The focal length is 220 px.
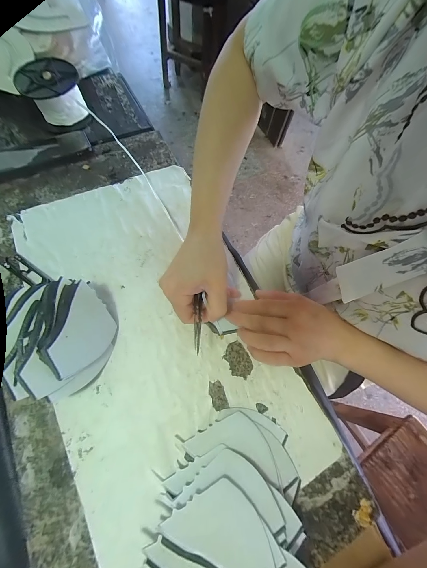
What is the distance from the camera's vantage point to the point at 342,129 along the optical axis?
21.7 cm

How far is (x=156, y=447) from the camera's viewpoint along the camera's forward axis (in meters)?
0.229

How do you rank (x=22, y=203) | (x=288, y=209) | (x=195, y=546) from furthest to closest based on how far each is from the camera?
(x=288, y=209)
(x=22, y=203)
(x=195, y=546)

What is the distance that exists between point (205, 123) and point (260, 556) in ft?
1.409

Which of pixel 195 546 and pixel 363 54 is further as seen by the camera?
pixel 195 546

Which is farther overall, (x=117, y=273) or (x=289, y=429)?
(x=117, y=273)

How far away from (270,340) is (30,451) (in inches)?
10.47

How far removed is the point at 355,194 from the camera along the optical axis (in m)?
0.196

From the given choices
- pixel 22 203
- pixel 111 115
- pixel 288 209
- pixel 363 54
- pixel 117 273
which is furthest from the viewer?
pixel 288 209

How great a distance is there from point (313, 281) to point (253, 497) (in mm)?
255

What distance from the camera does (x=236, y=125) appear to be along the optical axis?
0.911ft

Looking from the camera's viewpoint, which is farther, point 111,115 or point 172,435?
point 111,115

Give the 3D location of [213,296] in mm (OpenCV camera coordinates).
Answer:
(0, 14, 239)

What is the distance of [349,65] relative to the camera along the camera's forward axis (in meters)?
0.170

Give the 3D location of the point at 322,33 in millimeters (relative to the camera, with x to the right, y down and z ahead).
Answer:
(88, -203, 181)

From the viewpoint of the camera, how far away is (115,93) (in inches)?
17.82

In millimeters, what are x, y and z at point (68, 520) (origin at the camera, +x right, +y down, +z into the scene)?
(-134, 218, 206)

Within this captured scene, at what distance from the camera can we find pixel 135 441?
0.229m

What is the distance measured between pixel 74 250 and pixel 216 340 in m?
0.226

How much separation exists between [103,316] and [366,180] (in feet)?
0.946

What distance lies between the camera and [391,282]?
188 mm

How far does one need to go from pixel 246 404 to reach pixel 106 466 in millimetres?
152

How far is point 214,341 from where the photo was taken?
27.4cm
